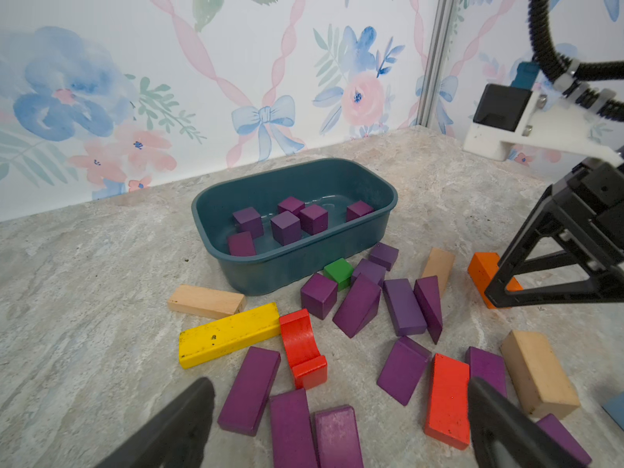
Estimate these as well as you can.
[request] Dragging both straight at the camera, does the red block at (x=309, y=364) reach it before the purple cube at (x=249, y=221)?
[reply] Yes.
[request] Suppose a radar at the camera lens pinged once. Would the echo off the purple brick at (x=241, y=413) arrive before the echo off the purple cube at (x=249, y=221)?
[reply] Yes.
